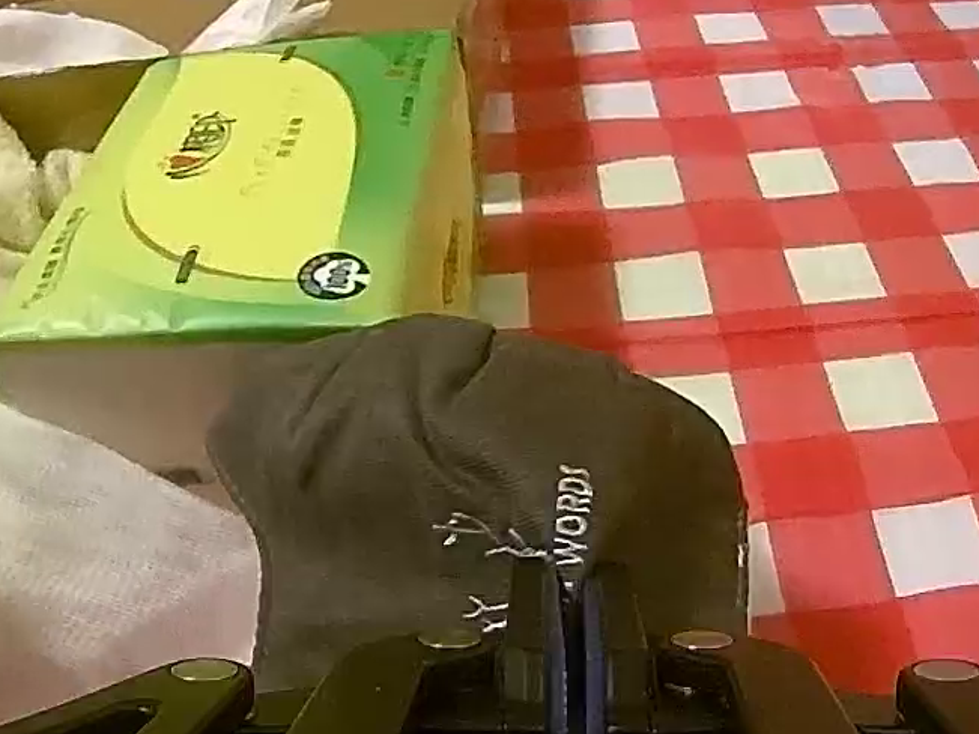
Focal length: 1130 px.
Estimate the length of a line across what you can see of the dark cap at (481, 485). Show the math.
Real span ≈ 7.5 cm
Edges: (245, 515), (732, 454)
Span in pixels = √((732 - 245)² + (515 - 454)²) = 491 px
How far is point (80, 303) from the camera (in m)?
0.224
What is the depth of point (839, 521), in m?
0.273
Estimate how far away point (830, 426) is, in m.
0.296
